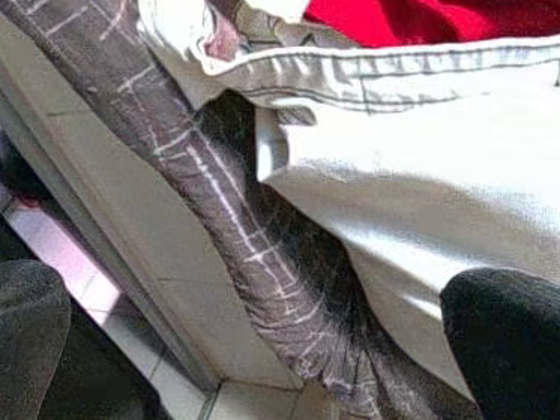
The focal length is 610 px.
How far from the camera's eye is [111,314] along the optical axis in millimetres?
1032

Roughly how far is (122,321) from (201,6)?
810mm

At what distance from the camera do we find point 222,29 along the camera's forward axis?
30.3cm

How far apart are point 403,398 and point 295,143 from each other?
234mm

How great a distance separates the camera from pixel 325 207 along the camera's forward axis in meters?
0.333

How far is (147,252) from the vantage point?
74.8 cm

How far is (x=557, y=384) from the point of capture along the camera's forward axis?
0.076 m

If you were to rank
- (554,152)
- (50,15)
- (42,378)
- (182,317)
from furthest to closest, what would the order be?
(182,317) > (50,15) > (554,152) > (42,378)

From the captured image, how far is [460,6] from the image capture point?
0.812 feet

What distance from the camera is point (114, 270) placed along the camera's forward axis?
77.9 cm

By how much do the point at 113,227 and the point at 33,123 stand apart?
0.582 feet

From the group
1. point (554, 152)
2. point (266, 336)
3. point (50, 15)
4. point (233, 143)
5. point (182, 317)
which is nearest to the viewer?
point (554, 152)

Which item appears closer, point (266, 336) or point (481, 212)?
point (481, 212)

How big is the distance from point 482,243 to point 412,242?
35 millimetres

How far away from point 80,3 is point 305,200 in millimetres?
160

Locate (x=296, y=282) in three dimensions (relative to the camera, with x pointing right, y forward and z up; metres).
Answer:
(0.011, 0.422, -0.051)

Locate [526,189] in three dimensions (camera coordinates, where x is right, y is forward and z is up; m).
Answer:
(0.101, 0.263, 0.008)

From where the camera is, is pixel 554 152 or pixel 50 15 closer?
pixel 554 152

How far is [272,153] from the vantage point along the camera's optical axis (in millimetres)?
332

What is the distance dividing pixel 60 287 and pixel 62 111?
523mm

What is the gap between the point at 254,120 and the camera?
37.6cm

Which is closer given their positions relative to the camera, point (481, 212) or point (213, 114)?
point (481, 212)

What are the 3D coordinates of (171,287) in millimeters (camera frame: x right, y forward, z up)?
(-144, 794, -104)
